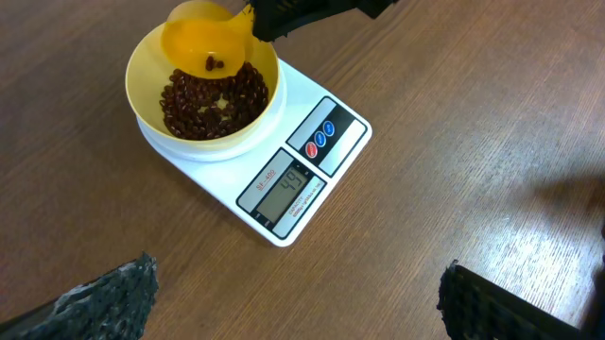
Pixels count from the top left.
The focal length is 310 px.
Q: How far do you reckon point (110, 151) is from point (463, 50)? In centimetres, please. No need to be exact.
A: ~42 centimetres
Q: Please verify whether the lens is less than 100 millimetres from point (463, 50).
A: no
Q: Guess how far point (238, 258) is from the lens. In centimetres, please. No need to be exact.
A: ~28 centimetres
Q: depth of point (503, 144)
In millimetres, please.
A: ~334 millimetres
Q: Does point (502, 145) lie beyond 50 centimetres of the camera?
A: no
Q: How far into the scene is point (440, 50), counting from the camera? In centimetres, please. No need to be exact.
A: ~37 centimetres
